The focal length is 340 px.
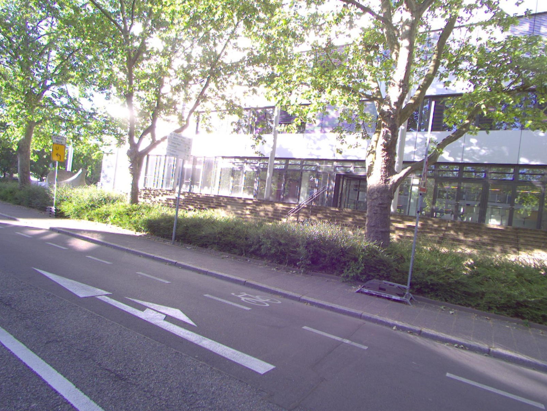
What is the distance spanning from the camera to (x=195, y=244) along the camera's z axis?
11080 millimetres

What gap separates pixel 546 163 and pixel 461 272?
13.4m

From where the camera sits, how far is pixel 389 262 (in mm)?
7786

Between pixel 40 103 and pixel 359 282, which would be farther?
pixel 40 103

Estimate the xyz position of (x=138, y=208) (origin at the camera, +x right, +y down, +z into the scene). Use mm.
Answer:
(-5490, 102, 13741)

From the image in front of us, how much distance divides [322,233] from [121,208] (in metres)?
8.79

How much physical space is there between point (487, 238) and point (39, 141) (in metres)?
24.7

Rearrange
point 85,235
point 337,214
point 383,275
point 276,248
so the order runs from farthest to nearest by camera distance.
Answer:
1. point 337,214
2. point 85,235
3. point 276,248
4. point 383,275

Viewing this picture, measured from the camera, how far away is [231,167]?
27.4m

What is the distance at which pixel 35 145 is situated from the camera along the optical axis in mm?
20713

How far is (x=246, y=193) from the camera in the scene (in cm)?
3058

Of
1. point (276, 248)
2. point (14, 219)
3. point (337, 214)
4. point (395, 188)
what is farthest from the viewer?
point (337, 214)

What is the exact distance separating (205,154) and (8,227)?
1840 centimetres

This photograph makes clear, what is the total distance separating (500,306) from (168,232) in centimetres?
973

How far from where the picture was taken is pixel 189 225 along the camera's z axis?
11588 millimetres

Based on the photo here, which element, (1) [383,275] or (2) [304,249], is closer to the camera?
(1) [383,275]

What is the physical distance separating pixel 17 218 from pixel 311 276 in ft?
41.0

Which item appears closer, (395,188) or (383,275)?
(383,275)

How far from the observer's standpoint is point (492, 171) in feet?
65.5

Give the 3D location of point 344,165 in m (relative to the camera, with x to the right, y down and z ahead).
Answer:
(5.72, -3.09, 27.32)

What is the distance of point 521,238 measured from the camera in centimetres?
1307

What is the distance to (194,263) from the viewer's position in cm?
880

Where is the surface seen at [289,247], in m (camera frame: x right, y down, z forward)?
(0.45, 1.12, 9.44)
